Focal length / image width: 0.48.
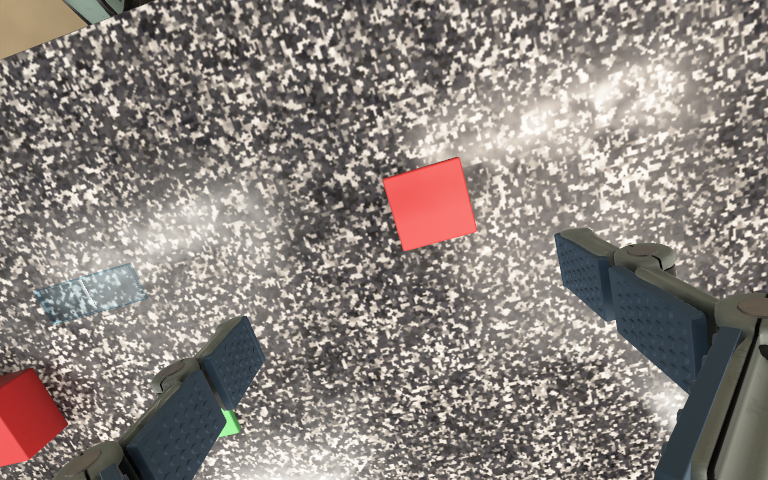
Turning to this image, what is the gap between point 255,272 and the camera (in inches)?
14.65

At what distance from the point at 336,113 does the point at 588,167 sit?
224 millimetres

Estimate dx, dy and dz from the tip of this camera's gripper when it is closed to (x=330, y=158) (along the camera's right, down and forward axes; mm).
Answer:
(-55, -100, 169)

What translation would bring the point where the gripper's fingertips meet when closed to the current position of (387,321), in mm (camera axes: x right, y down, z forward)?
(-4, 55, 213)

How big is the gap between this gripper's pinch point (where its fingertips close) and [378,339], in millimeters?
232

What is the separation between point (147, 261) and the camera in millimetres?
374

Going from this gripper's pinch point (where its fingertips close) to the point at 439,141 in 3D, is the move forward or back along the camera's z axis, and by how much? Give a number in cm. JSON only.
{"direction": "forward", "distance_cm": 16.1}

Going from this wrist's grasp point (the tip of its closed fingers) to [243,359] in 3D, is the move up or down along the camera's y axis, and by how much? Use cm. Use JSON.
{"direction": "down", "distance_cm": 2.4}

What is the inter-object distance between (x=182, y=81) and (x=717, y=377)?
0.382 m

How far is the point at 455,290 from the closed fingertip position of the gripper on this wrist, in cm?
21.1

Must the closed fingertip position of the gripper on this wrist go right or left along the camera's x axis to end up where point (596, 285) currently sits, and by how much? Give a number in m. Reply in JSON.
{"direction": "right", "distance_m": 0.066}

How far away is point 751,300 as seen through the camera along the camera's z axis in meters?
0.083

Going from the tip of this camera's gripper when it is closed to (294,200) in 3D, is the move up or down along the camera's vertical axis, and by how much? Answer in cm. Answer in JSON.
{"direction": "up", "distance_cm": 6.3}

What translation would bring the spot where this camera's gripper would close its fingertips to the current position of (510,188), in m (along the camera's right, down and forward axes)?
(0.106, -0.073, 0.170)

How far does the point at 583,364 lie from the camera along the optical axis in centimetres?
38.5

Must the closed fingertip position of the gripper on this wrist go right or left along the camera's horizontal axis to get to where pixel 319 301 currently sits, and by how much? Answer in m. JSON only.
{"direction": "left", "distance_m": 0.072}

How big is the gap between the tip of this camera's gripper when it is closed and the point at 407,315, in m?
0.216

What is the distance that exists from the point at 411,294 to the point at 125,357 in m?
0.316

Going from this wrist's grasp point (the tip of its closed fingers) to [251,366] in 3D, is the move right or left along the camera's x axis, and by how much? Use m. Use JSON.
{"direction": "left", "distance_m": 0.065}

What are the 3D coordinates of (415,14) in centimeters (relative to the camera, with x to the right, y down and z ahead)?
(2.5, -18.0, 30.2)
